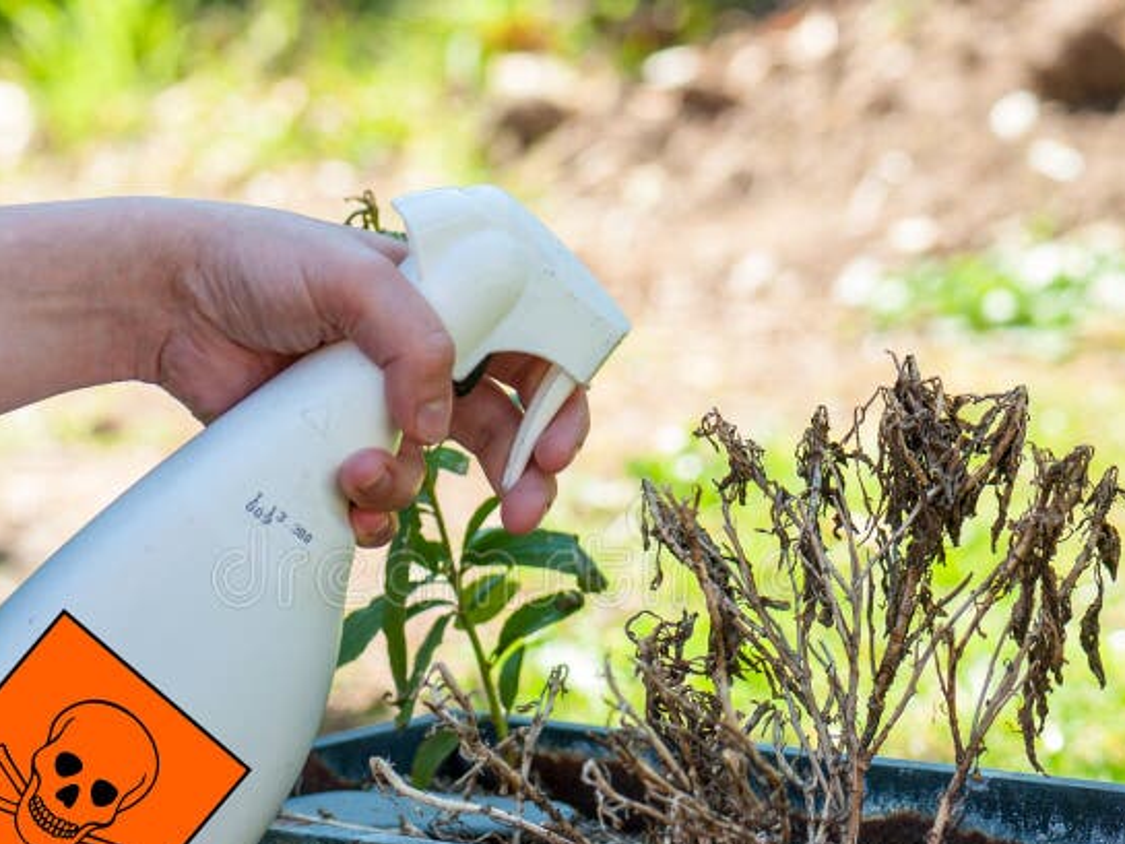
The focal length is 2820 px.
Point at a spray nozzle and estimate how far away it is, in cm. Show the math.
Pixel: (508, 296)
Endpoints: (434, 190), (574, 391)
Apparent size = sqrt((574 - 434)**2 + (391 - 190)**2) = 245 px
Real size ~ 7.0 cm
Depth = focal length * real size / apparent size = 2820 * 7.0 / 245 = 80.6 cm
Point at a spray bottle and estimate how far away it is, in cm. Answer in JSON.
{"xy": [182, 646], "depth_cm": 76.0}
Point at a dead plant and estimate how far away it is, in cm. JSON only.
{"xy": [843, 630], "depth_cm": 78.4}
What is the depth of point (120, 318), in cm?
85.2
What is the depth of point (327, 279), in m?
0.80
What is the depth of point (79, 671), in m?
0.75
